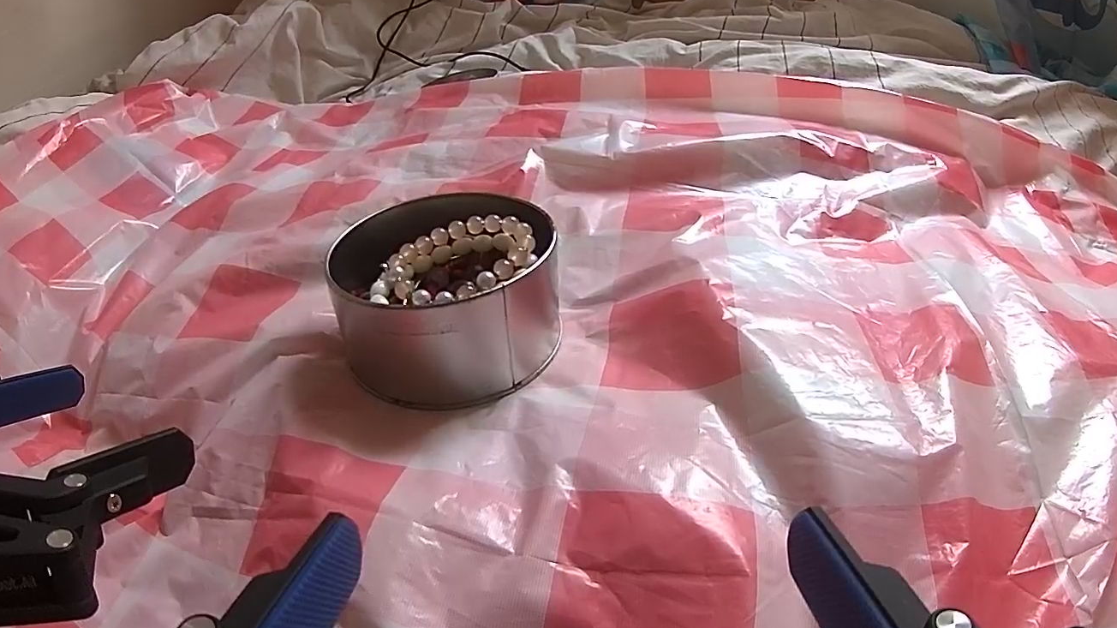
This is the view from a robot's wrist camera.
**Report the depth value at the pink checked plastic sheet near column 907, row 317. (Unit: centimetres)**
20.2 cm

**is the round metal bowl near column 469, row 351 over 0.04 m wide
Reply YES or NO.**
YES

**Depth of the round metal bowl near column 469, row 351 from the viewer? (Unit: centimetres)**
18.8 cm

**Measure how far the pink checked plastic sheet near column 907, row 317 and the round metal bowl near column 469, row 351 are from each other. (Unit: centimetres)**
18.9 cm

